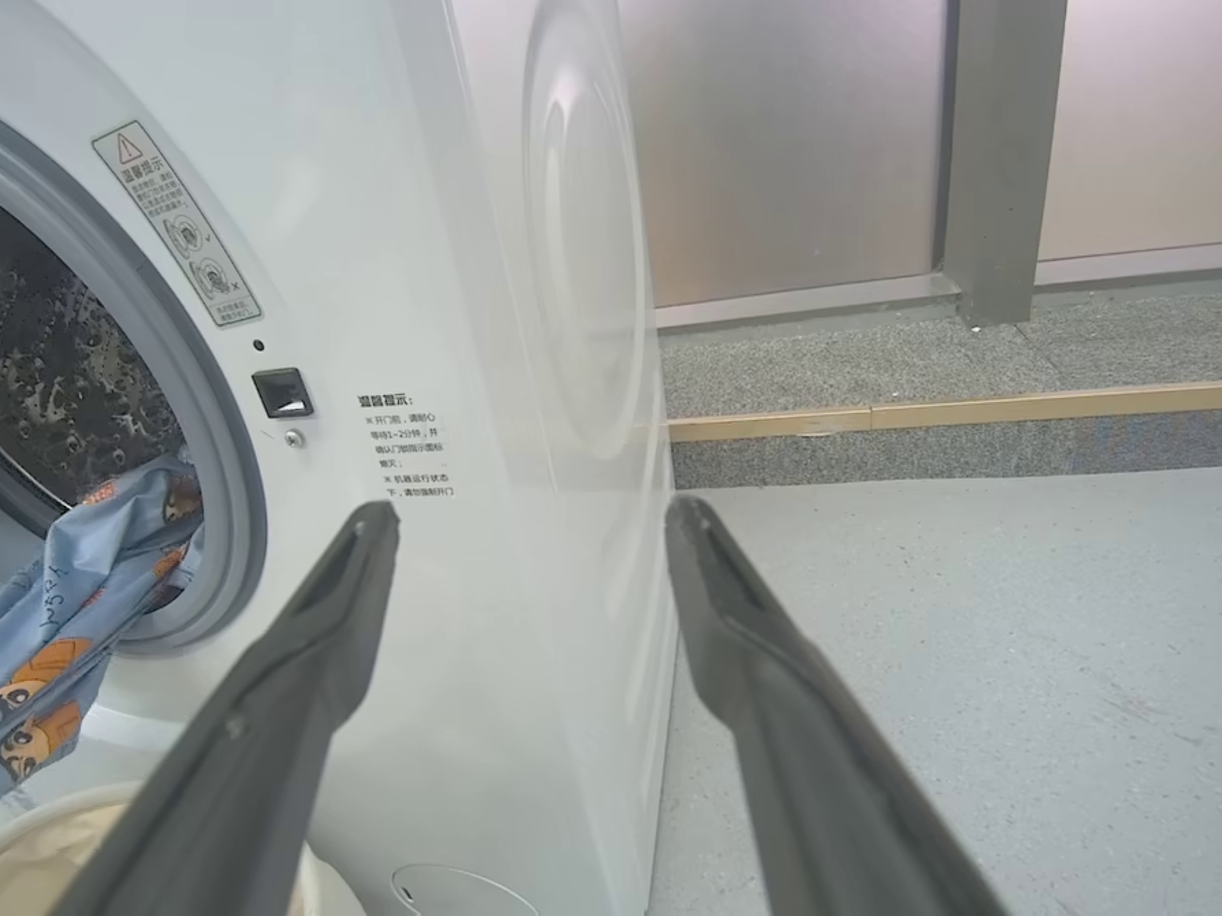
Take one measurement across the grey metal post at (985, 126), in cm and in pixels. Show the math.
Physical span ≈ 15.1 cm
Endpoints: (945, 124), (1053, 130)
Span in pixels = sqrt((1053 - 945)^2 + (130 - 124)^2) = 108 px
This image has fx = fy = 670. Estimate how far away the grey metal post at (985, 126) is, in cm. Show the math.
Depth = focal length * physical span / span in pixels = 670 * 15.1 / 108 = 93.7 cm
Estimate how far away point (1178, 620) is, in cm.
64.2
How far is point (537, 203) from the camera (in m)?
0.321
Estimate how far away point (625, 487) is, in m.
0.490
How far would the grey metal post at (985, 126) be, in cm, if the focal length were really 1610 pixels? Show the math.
Depth = focal length * physical span / span in pixels = 1610 * 15.1 / 108 = 225.1 cm
